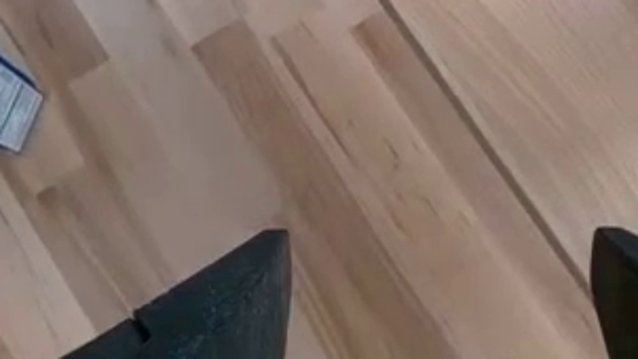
<question>How far is pixel 203,178 from me, looking through this camera?</question>
<answer>About 423 millimeters</answer>
<question>Find the depth of pixel 336,138.</question>
<answer>About 428 millimeters</answer>
<question>Check which of pixel 598,254 and pixel 465,159 is farther from the camera.</question>
<answer>Pixel 465,159</answer>
<question>What's the length of the vector from pixel 174,178 to pixel 347,3?</question>
<answer>About 156 millimeters</answer>
